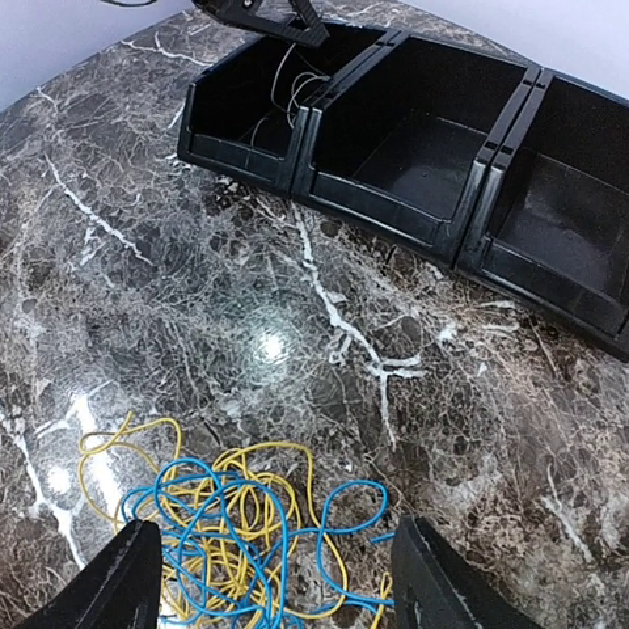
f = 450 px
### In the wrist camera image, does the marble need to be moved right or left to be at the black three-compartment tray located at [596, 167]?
Right.

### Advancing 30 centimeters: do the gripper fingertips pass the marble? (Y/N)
Y.

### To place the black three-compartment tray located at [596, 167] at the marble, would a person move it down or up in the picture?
Down.

